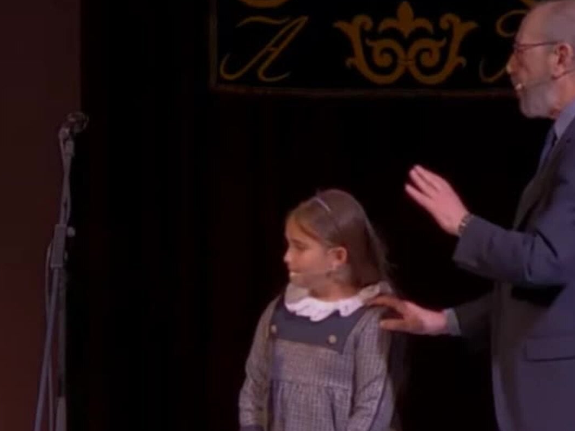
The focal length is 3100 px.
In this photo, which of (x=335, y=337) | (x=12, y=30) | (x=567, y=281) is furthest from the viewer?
(x=12, y=30)

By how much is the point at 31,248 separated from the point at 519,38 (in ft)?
16.3

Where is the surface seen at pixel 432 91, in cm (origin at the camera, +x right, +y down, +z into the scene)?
(49, -42, 1043)

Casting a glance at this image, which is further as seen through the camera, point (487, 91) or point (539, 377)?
point (487, 91)

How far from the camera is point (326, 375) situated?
600 cm

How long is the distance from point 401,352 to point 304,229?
32 cm

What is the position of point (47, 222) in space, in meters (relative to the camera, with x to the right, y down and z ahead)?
(-0.78, 0.02, 10.14)

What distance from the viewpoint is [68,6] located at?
10.1 m

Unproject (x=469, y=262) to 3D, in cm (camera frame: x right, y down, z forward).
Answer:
(30, 8, 511)

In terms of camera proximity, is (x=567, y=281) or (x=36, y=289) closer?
(x=567, y=281)

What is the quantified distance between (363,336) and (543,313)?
0.86 m

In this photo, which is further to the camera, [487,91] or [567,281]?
[487,91]

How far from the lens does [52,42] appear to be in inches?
396

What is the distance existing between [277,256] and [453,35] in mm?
1079

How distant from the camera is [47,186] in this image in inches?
398

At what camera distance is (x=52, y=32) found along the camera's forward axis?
10070 millimetres

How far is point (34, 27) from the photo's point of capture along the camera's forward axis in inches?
396

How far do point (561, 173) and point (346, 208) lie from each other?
1.08 metres

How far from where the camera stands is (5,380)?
10126 mm

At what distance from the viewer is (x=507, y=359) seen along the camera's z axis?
5.29 m

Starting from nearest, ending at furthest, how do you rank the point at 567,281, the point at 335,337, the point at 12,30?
the point at 567,281 → the point at 335,337 → the point at 12,30

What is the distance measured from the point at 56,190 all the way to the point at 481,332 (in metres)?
4.47

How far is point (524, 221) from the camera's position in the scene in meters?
5.35
